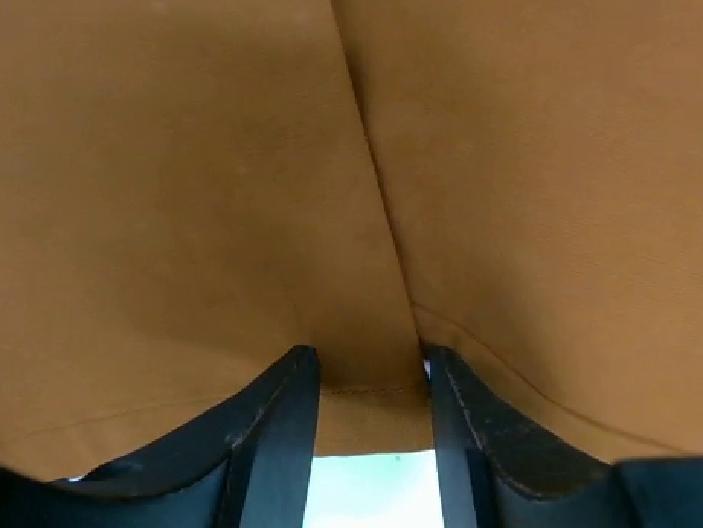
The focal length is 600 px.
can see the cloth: yes
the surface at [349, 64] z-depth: 5.1 inches
